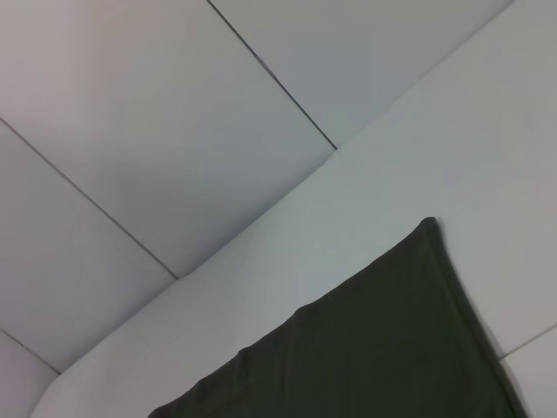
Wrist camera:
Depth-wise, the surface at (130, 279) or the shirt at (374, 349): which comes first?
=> The shirt at (374, 349) is closest.
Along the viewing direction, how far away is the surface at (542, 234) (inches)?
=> 15.4 inches.
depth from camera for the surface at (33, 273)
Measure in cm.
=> The surface at (33, 273) sits about 106.2 centimeters away.
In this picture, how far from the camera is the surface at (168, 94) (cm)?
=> That's 88.1 centimeters.
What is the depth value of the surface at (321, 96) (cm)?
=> 86.8 centimeters.
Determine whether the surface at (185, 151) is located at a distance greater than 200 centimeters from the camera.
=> No
